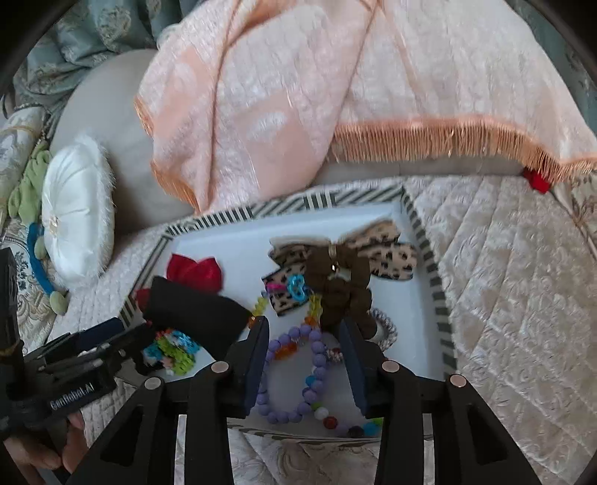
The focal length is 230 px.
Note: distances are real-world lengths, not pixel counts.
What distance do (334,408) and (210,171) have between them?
1.186 feet

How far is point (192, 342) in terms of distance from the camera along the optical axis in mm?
187

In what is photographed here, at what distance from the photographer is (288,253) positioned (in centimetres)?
20.7

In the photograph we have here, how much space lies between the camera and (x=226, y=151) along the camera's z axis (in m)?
0.309

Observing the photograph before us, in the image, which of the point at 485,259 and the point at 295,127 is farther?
the point at 295,127

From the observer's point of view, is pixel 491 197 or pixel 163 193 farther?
pixel 163 193

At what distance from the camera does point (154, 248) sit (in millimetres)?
277

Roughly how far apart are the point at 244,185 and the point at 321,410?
0.311 metres

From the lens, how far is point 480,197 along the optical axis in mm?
224

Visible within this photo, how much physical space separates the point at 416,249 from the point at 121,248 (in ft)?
1.902

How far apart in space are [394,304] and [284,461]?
14.8 cm

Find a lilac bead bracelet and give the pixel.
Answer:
[317,358]

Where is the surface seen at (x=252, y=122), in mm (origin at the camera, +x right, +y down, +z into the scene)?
(-65, -193, 266)

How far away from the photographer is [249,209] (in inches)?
10.51

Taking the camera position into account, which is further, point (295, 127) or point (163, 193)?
point (163, 193)

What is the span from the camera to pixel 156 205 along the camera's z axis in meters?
0.437

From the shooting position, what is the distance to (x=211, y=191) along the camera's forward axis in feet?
1.163

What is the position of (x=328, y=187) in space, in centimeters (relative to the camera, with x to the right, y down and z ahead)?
(4.1, -11.0, 31.5)
